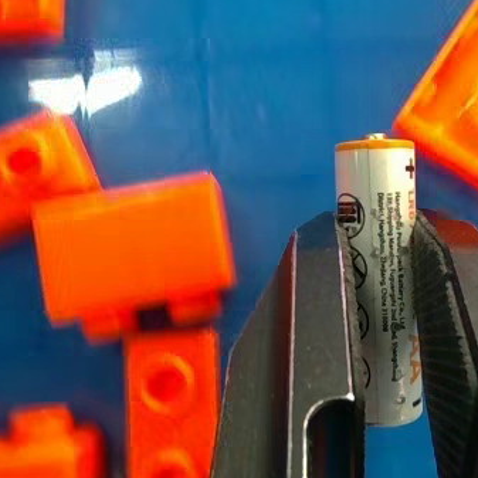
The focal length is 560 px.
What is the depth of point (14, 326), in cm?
12.0
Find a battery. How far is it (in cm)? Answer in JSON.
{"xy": [373, 189], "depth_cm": 9.8}
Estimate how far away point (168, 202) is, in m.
0.107
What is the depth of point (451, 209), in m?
0.120
